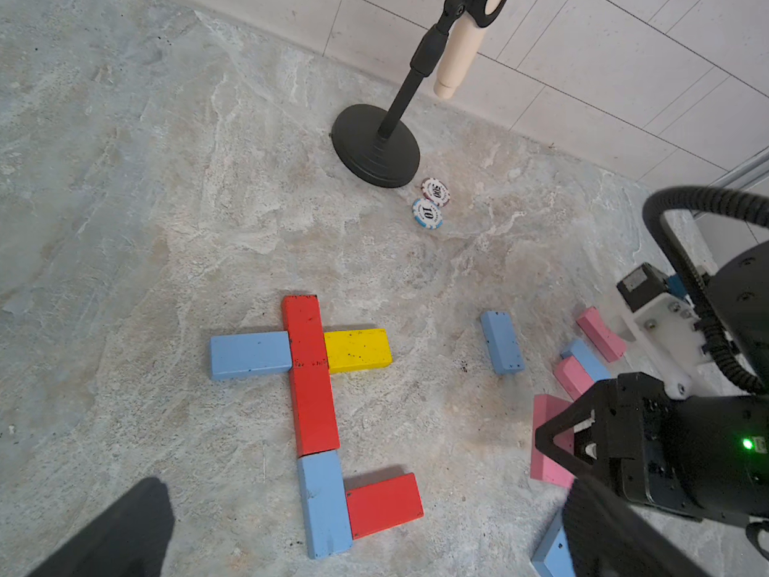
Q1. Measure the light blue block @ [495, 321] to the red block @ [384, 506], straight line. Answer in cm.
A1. 20.6 centimetres.

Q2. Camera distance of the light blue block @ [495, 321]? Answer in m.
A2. 0.432 metres.

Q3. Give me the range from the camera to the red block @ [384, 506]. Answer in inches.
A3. 12.0 inches.

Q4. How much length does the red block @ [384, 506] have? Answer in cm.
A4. 5.6 centimetres.

